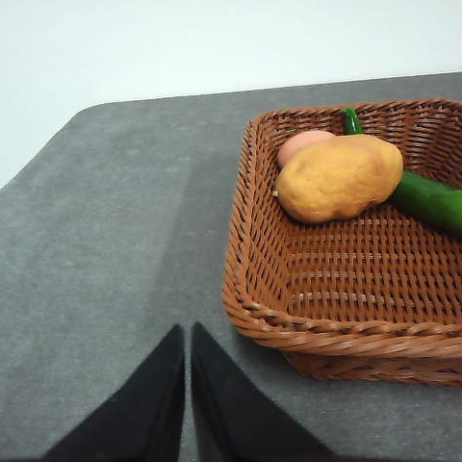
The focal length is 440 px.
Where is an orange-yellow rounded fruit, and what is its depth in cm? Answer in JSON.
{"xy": [339, 177], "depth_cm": 31.1}
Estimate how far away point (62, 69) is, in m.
0.72
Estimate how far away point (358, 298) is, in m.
0.27
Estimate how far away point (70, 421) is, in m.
0.24
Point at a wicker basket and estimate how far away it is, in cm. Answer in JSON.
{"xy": [258, 318], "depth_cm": 20.2}
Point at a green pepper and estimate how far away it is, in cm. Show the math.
Location: (436, 200)
Edges: (435, 228), (448, 185)
Size in the image = sqrt((448 - 435)^2 + (228 - 185)^2) = 45 px
True size ≈ 3.1 cm
Distance from the camera = focal length * true size / size in the image = 440 * 3.1 / 45 = 30.3 cm
